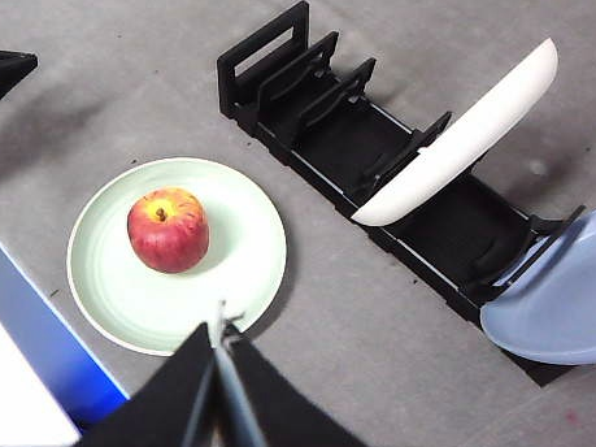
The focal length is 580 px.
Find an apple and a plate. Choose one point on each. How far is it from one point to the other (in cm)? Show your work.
Apple: pixel (169, 235), depth: about 48.8 cm
Plate: pixel (146, 309), depth: about 52.3 cm
Difference across the image: about 7.1 cm
Depth difference = 52.3 - 48.8 = 3.5 cm
Total distance = sqrt(difference across the image^2 + depth difference^2) = sqrt(7.1^2 + 3.5^2) = 7.9 cm
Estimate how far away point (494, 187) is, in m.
0.577
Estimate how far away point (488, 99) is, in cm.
38.1
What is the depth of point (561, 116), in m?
0.613
